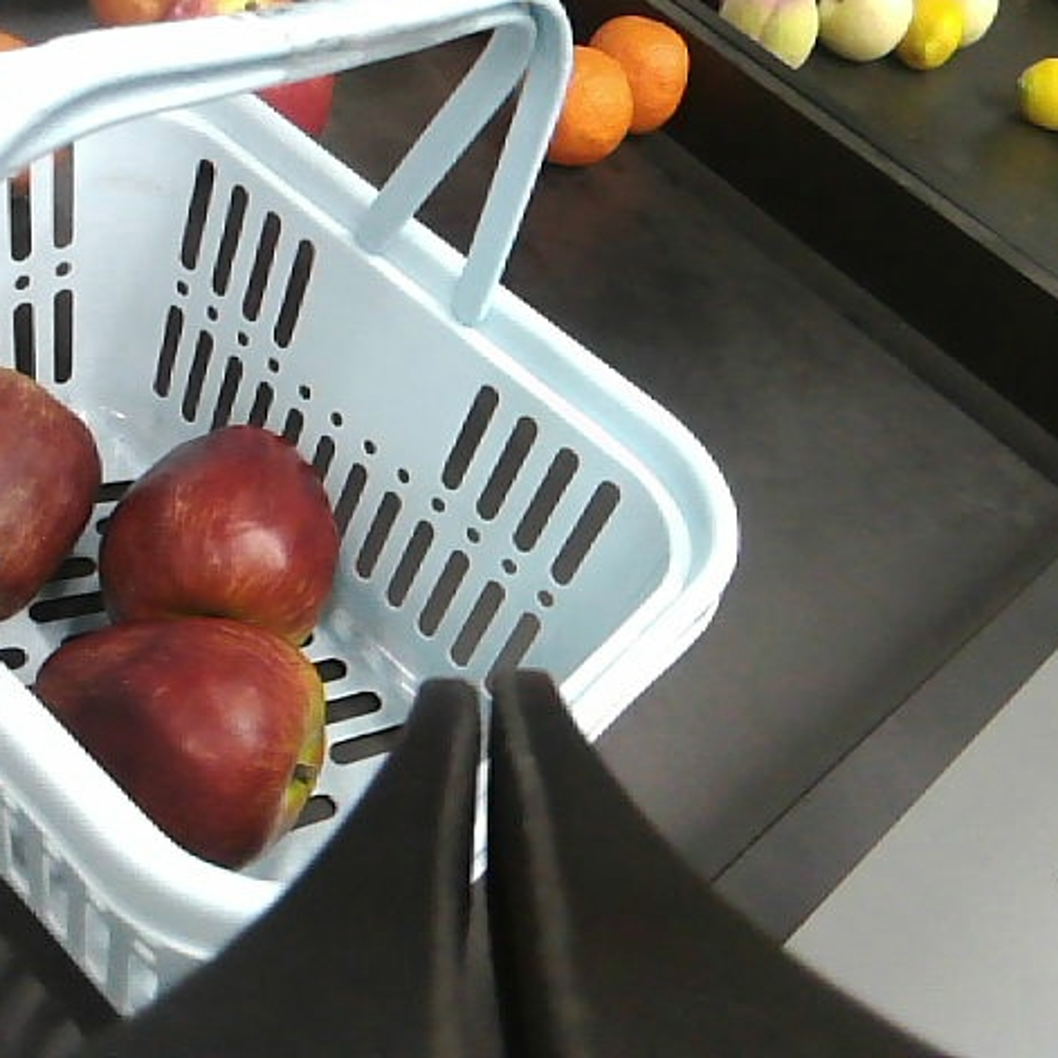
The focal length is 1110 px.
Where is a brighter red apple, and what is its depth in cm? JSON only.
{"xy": [201, 715], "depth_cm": 29.7}
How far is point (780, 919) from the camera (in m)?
0.325
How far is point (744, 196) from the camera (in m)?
0.775
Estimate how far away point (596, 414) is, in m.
0.333
